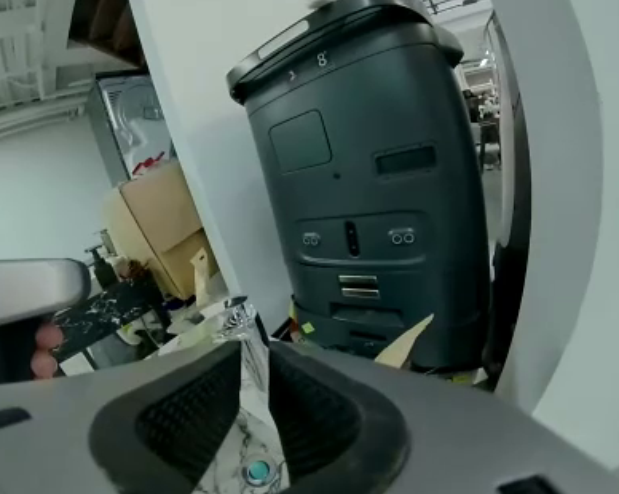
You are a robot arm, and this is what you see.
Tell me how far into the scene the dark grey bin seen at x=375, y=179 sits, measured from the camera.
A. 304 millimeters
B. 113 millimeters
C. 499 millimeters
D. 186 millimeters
C. 499 millimeters
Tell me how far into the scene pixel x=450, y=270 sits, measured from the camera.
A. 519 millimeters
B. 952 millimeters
A. 519 millimeters
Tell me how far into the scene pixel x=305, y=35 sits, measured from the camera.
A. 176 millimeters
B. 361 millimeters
B. 361 millimeters
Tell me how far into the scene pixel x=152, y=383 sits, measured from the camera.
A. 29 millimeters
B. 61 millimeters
B. 61 millimeters
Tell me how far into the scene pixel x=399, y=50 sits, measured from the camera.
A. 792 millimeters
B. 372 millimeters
B. 372 millimeters
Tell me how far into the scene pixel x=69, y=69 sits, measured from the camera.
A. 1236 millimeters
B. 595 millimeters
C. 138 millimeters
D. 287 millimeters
A. 1236 millimeters
